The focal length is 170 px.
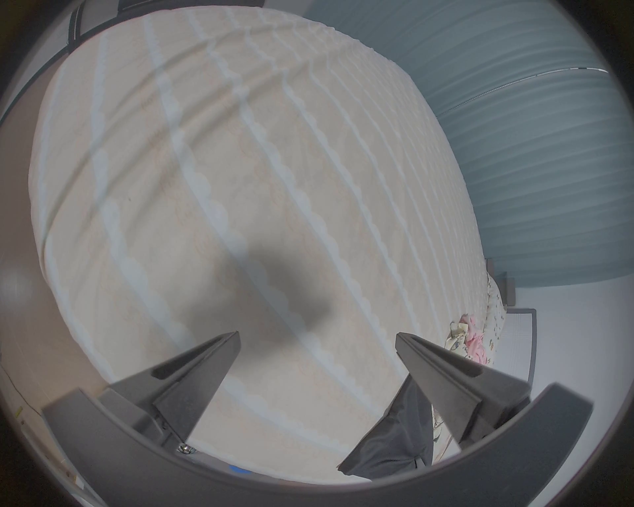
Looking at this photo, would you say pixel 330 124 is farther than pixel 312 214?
Yes

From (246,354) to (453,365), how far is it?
0.134 meters

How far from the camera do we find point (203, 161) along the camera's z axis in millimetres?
113

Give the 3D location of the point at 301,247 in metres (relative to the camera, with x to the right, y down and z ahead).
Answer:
(-0.013, -0.005, 0.155)

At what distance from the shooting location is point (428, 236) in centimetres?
31.3

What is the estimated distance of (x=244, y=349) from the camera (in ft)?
0.389

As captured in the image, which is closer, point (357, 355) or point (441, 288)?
point (357, 355)

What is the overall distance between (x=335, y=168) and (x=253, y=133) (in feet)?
0.323

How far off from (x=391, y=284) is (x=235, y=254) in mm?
198

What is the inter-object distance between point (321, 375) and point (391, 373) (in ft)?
0.462

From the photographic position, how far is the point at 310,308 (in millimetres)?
154

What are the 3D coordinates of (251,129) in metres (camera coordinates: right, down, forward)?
(-0.061, -0.118, 0.136)

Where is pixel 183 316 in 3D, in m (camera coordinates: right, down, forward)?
(-0.093, 0.045, 0.098)

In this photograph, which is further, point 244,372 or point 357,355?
point 357,355

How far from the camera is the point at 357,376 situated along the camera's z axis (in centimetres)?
17.7

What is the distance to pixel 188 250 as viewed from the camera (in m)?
0.106

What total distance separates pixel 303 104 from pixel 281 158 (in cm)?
9.8

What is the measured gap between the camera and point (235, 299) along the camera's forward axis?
4.73 inches

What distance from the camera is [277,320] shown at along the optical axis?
5.35 inches

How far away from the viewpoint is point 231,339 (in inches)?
3.26

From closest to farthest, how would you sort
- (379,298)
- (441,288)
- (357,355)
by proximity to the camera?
(357,355)
(379,298)
(441,288)

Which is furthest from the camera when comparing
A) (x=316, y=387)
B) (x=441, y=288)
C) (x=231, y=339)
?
(x=441, y=288)

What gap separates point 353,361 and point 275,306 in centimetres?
11.8
